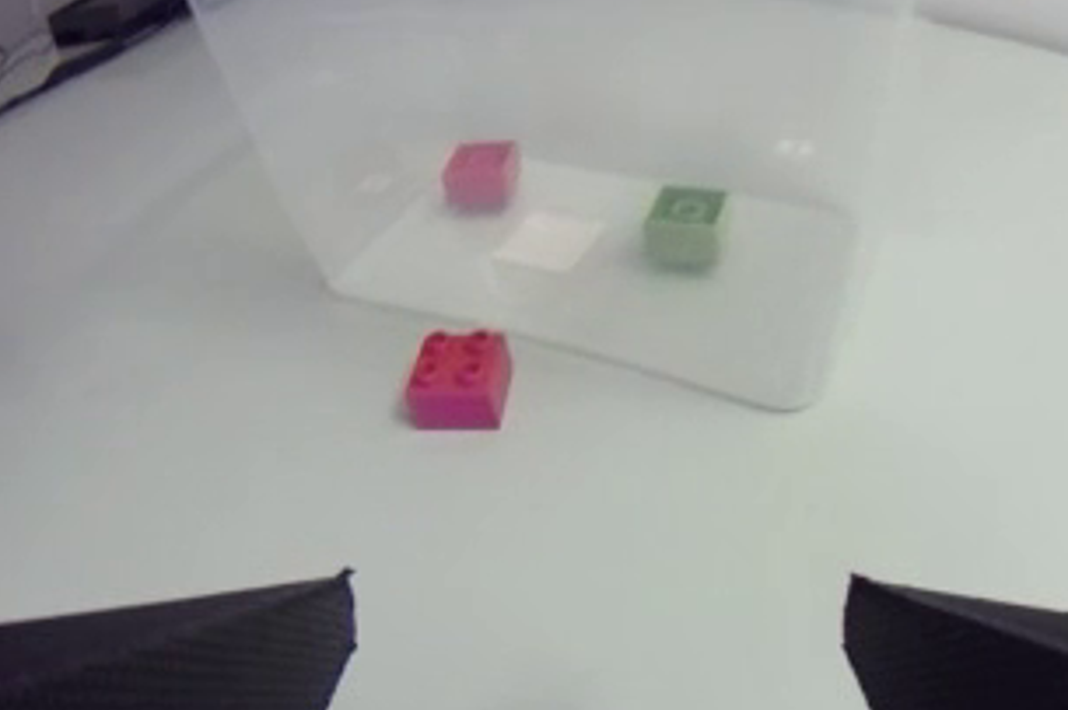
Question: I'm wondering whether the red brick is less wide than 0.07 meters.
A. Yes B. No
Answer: A

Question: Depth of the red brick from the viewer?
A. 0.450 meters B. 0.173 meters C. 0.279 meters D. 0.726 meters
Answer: C

